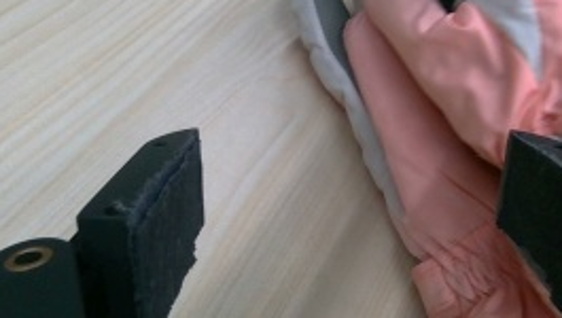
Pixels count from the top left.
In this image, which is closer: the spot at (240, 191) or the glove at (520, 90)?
glove at (520, 90)
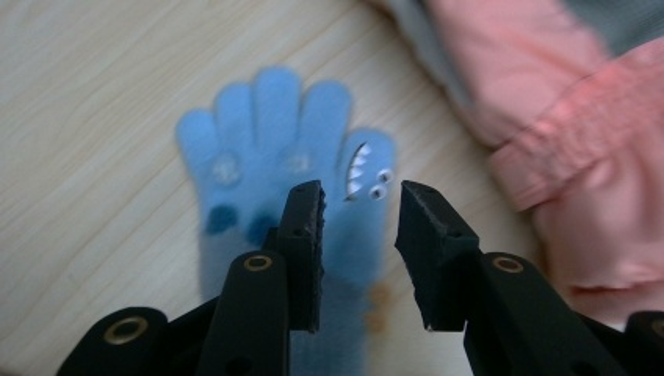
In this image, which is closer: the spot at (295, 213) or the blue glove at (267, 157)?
spot at (295, 213)
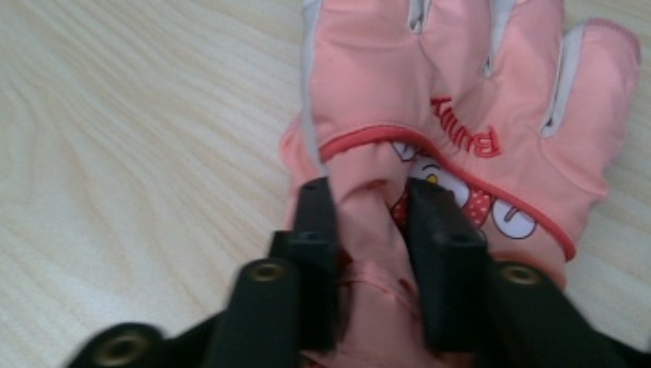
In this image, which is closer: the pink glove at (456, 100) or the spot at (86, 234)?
pink glove at (456, 100)
